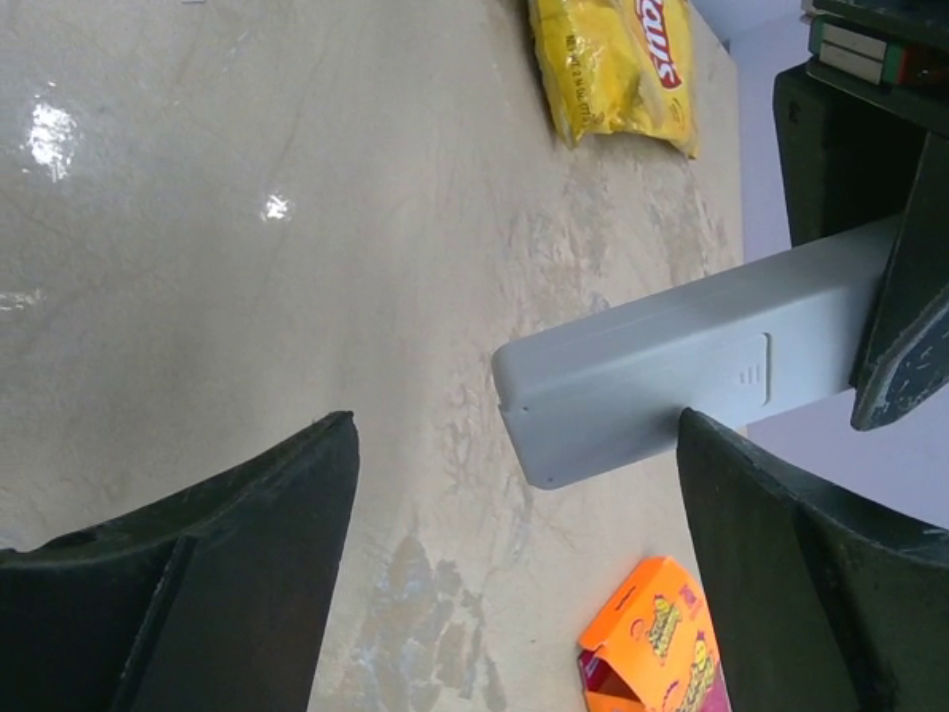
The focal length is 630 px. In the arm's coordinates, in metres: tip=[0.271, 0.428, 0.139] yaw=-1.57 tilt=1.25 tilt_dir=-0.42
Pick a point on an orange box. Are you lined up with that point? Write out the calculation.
Orange box: pixel (648, 649)
Where the gripper would land if lowered straight down: (516, 424)
Error right in the image ≈ 0.243 m
Error up in the image ≈ -0.122 m
Image right, in the arm's axes = (cos(yaw), sin(yaw)) = (cos(-1.57), sin(-1.57)) = (0.001, -1.000)
Image up, in the arm's axes = (-sin(yaw), cos(yaw)) = (1.000, 0.001)
Move = error right · image right + error up · image up = 0.243 · (0.001, -1.000) + (-0.122) · (1.000, 0.001) = (-0.122, -0.243) m
Target = tip + move = (0.271, 0.428) + (-0.122, -0.243) = (0.149, 0.185) m
Distance to move = √((-0.122)² + (-0.243)²) = 0.272 m
Lined up (within 0.02 m)? 0.272 ≥ 0.02, so no
